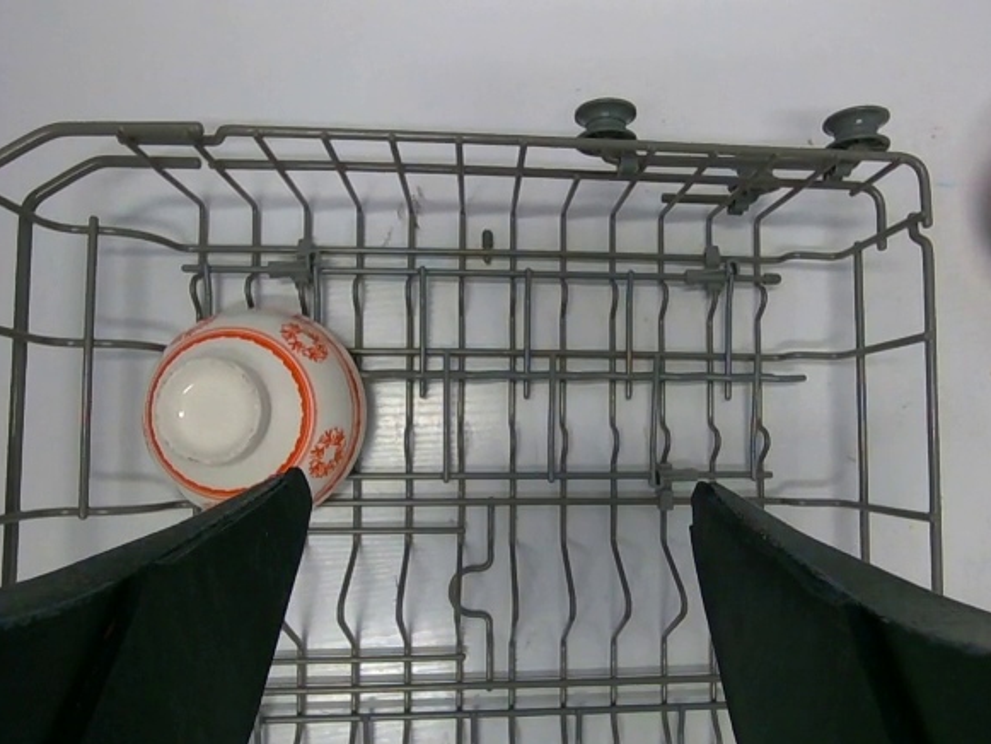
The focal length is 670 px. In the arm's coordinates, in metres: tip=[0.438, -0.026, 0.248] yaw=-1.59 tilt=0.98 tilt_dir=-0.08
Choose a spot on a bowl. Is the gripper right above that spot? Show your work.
Bowl: pixel (256, 393)
Where the gripper would land: (477, 484)
Gap right in the image: about -0.102 m
Gap up in the image: about 0.039 m
Image right, in the arm's axes = (cos(yaw), sin(yaw)) = (cos(-1.59), sin(-1.59)) = (-0.019, -1.000)
Image up, in the arm's axes = (-sin(yaw), cos(yaw)) = (1.000, -0.019)
Move = gap right * image right + gap up * image up = -0.102 * (-0.019, -1.000) + 0.039 * (1.000, -0.019) = (0.041, 0.101) m
Target = tip + move = (0.438, -0.026) + (0.041, 0.101) = (0.479, 0.075) m
Distance to move = sqrt(0.041^2 + 0.101^2) = 0.109 m
Lined up (within 0.02 m)? 0.109 >= 0.02, so no
